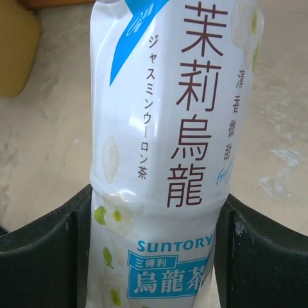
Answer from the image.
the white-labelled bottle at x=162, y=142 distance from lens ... 8.0 cm
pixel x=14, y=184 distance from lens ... 59.3 cm
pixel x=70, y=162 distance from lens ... 50.7 cm
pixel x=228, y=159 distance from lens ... 9.1 cm
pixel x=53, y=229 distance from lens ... 8.3 cm
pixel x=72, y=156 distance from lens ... 50.6 cm
